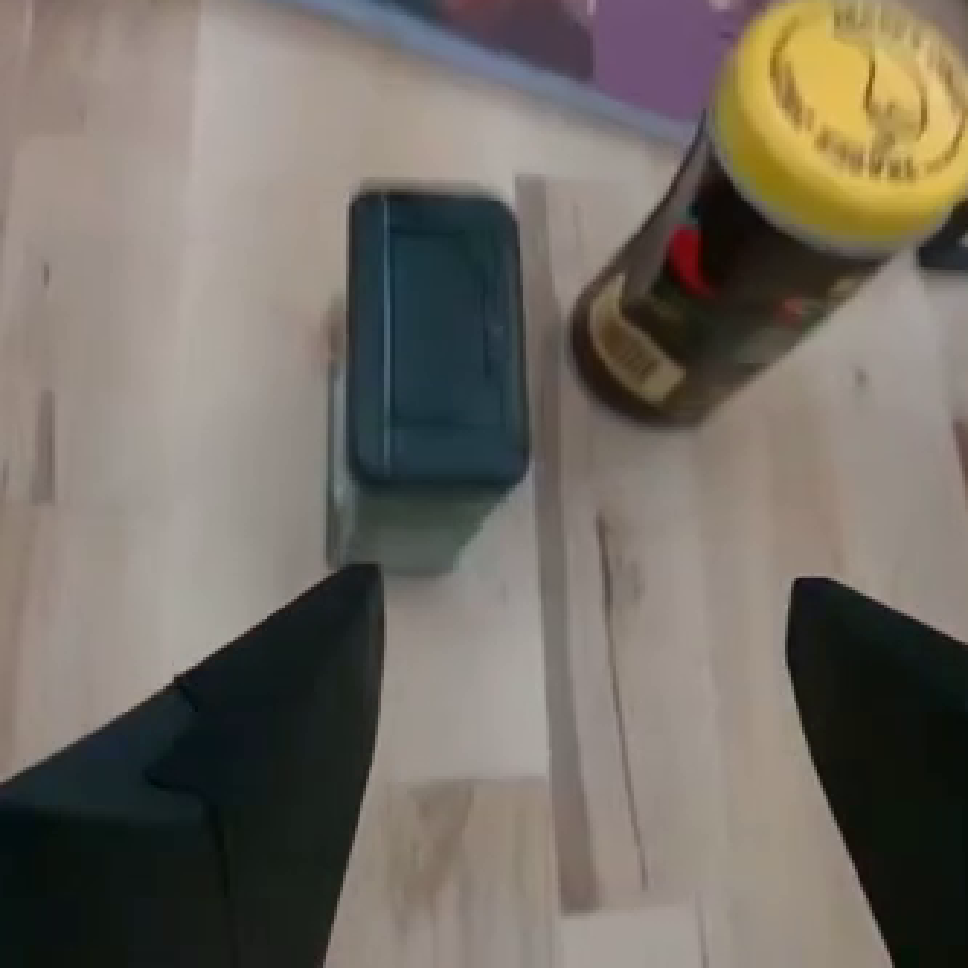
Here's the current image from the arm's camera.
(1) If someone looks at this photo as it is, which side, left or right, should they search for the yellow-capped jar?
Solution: right
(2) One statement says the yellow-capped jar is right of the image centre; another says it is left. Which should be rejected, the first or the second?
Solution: the second
